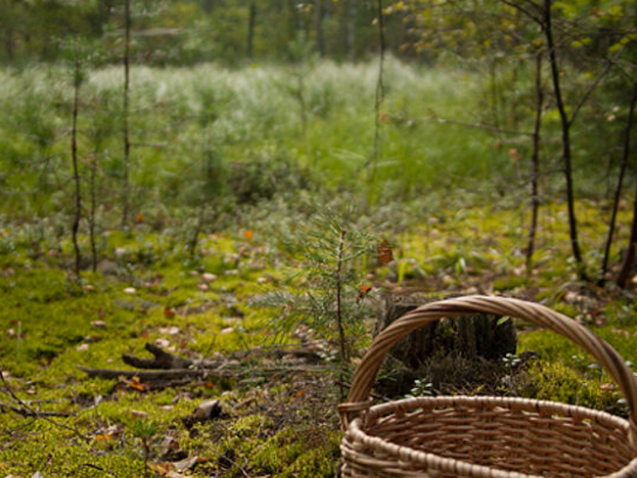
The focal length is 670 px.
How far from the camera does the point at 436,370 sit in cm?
309

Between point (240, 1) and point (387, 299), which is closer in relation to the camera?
point (387, 299)

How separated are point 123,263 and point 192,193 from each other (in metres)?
2.26

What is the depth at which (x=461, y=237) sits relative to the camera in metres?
7.15

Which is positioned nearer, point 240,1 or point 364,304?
point 364,304

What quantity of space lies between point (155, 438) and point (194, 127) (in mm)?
6826

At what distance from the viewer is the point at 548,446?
2.32 m

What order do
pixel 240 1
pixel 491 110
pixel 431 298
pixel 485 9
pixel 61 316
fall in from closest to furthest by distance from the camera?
1. pixel 431 298
2. pixel 61 316
3. pixel 485 9
4. pixel 491 110
5. pixel 240 1

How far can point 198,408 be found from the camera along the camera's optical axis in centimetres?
310

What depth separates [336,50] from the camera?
3286cm

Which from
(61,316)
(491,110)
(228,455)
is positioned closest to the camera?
(228,455)

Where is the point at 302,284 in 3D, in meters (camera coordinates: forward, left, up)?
(2.90, 0.07, -0.20)

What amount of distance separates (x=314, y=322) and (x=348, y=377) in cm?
26

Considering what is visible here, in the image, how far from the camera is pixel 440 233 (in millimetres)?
7363

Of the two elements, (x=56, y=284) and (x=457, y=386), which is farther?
(x=56, y=284)

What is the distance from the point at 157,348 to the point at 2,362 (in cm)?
101

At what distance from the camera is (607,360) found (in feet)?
5.72

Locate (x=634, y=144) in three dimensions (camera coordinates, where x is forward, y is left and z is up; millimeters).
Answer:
(8667, -3890, 1142)

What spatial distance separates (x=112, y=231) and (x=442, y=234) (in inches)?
139

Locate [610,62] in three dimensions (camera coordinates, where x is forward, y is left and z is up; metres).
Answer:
(4.73, -1.95, 1.17)

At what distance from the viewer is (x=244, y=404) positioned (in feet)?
10.7

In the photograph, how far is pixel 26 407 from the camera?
3.19 metres

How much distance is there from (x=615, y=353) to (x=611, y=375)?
0.06m
